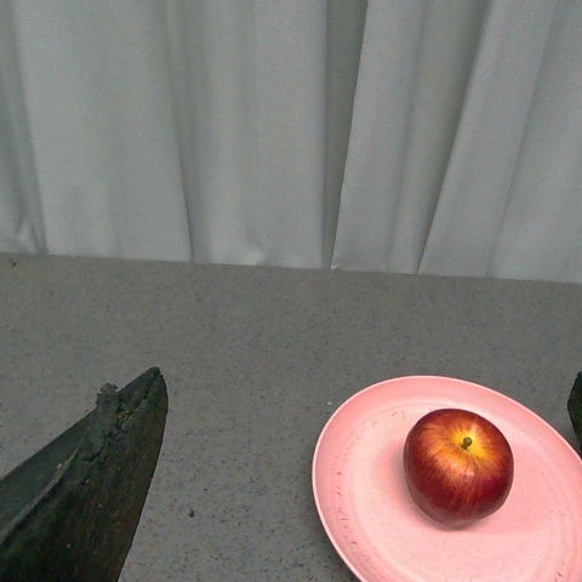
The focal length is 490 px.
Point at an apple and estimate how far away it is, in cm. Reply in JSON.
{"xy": [458, 460], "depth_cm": 33.6}
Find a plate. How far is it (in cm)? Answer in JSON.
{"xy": [545, 536], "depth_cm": 36.7}
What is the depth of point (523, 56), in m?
0.533
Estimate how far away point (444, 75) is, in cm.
56.1
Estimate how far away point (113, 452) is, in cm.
7.7
